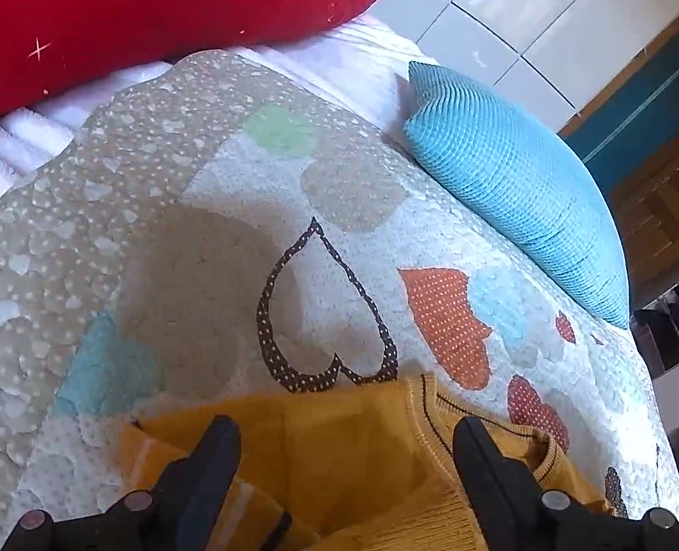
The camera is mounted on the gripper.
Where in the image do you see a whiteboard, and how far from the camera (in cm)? I can't find the whiteboard in this picture.
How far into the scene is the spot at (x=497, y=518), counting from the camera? I'd estimate 7.0 cm.
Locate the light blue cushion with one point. (x=517, y=192)
